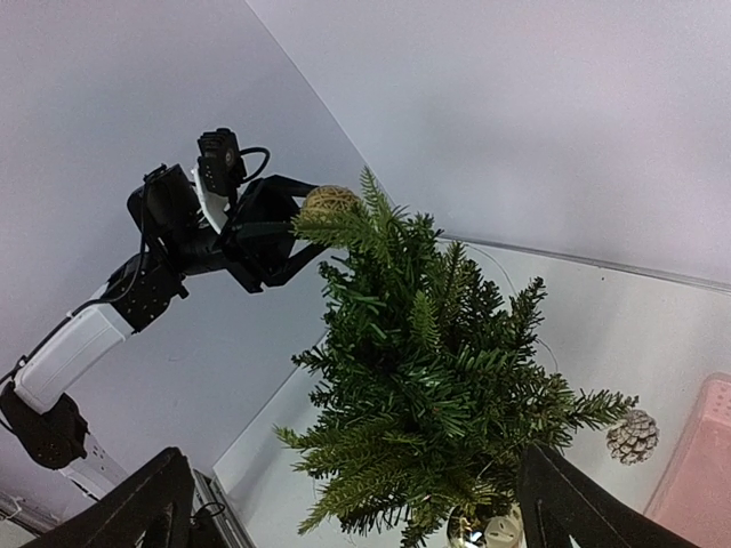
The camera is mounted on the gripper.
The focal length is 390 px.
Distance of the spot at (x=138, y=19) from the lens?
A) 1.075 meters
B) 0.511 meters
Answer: B)
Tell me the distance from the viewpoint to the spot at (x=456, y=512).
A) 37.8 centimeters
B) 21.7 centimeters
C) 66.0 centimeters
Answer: B)
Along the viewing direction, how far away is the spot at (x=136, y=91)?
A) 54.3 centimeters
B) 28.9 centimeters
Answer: A)
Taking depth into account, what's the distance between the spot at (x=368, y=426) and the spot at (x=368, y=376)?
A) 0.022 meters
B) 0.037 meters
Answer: B)
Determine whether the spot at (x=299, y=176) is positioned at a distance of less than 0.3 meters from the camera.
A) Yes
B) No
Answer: B)
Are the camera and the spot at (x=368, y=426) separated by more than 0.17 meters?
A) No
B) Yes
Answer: B)
